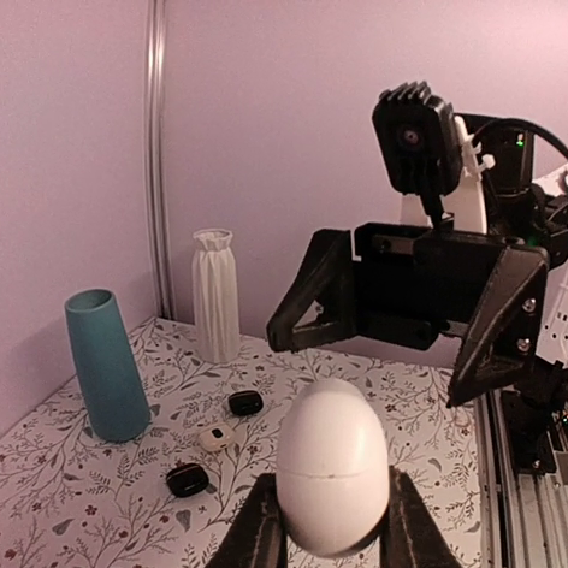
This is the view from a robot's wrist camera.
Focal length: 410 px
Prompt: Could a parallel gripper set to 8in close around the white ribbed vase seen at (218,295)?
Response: yes

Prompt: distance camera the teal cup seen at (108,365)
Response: 18.7in

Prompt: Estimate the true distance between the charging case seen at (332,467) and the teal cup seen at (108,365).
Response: 19.8in

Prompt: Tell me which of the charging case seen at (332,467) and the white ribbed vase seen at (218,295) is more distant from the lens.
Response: the white ribbed vase

